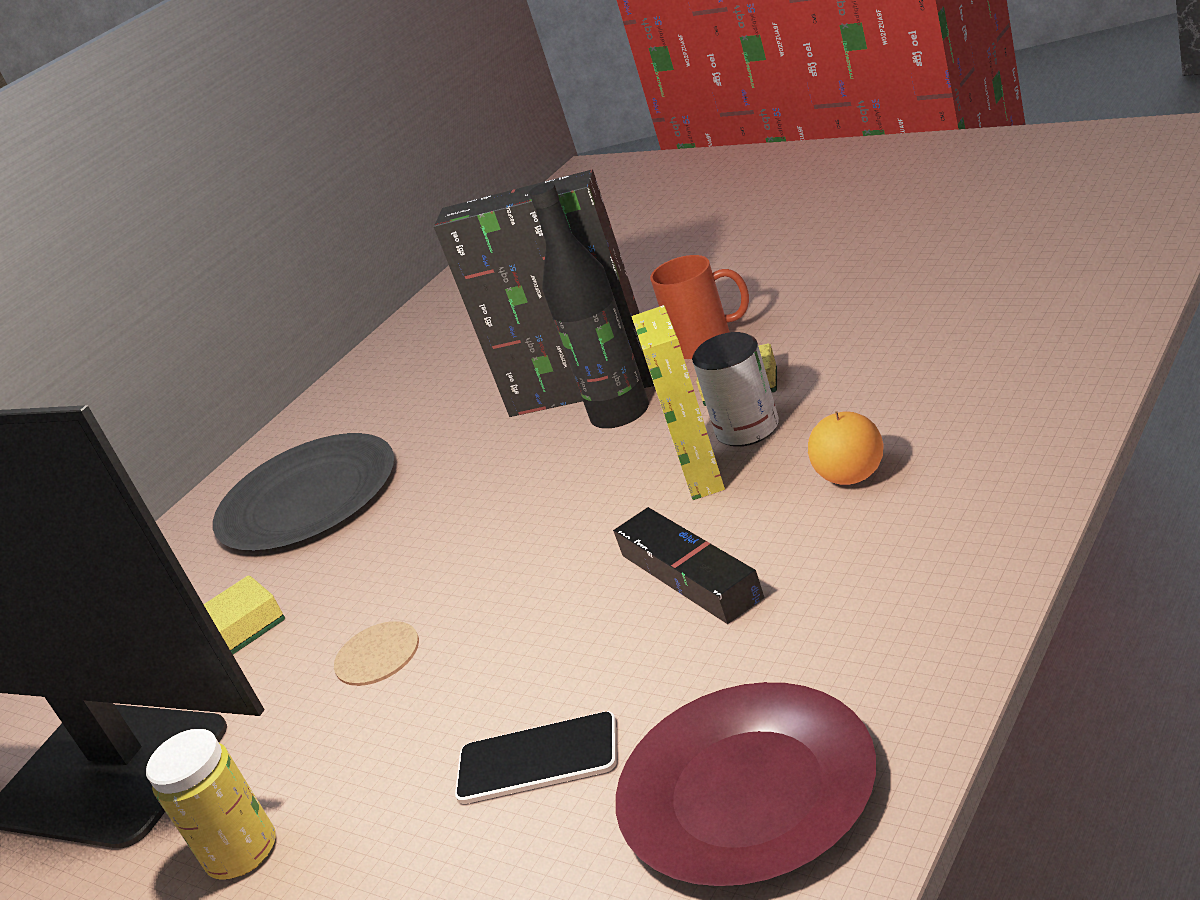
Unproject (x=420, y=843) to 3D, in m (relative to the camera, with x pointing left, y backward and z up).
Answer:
(0.154, -1.201, -0.338)

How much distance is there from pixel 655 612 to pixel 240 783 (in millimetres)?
418

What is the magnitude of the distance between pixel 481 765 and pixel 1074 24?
12.068 feet

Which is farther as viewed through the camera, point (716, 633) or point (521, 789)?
point (716, 633)

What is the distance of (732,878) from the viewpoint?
1.050m

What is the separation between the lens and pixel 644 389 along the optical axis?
1.700m

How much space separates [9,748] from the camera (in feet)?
4.945

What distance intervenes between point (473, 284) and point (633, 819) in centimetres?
76.5

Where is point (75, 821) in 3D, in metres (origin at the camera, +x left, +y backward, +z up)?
(0.508, -1.353, -0.359)

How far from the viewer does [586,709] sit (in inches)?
50.37

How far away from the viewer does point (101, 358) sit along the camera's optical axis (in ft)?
5.770

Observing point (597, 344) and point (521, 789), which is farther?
point (597, 344)

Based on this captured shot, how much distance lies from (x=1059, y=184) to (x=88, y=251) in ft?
4.125

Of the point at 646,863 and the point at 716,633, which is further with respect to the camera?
the point at 716,633

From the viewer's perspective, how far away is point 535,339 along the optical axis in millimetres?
1718

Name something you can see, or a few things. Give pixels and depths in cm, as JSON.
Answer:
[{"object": "box", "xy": [678, 401], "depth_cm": 144.3}, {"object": "monitor", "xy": [97, 633], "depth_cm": 125.2}]

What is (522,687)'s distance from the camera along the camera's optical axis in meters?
1.333

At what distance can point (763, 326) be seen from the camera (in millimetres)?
1782
